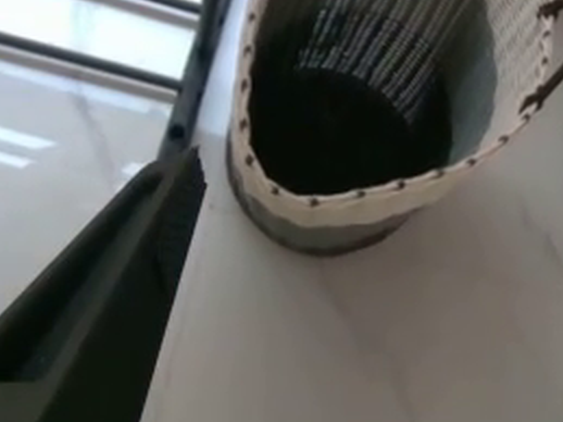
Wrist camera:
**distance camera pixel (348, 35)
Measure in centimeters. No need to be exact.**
104 cm

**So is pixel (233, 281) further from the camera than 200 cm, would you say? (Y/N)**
N

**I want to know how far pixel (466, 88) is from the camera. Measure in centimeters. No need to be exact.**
97 cm

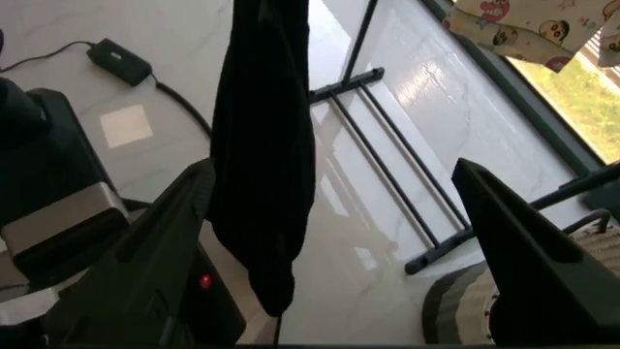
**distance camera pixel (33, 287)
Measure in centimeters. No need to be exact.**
42 cm

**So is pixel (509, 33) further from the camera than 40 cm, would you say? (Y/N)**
Y

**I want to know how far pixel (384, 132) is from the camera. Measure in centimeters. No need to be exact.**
116 cm

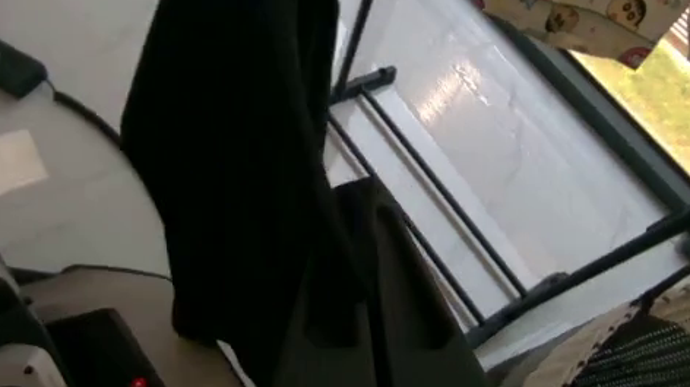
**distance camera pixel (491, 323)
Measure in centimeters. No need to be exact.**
101 cm

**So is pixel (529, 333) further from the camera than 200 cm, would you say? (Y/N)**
N

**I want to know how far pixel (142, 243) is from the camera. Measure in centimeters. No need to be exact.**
97 cm

